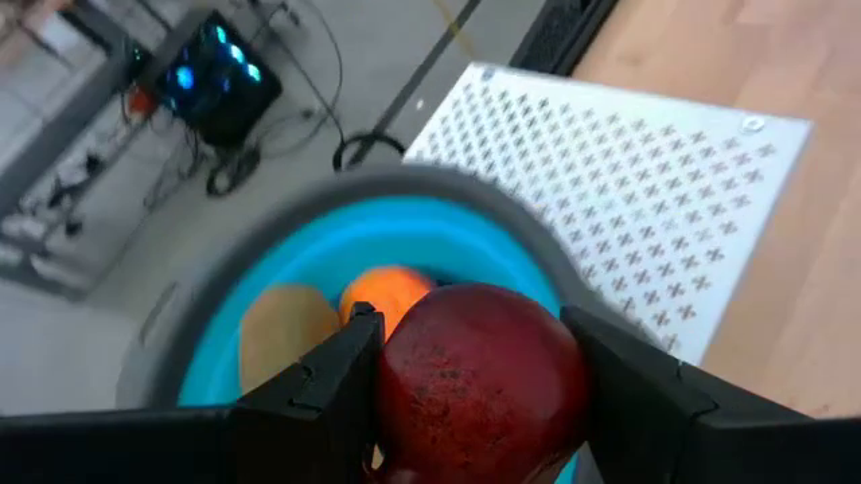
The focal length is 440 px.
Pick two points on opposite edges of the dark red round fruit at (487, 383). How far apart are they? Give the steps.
Physical span ~ 4.0 cm
Endpoints: (378, 383), (588, 383)
Span in pixels = 588 - 378 = 210 px
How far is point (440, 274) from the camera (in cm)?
22.0
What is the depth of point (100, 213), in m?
2.570
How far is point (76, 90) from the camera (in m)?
2.001
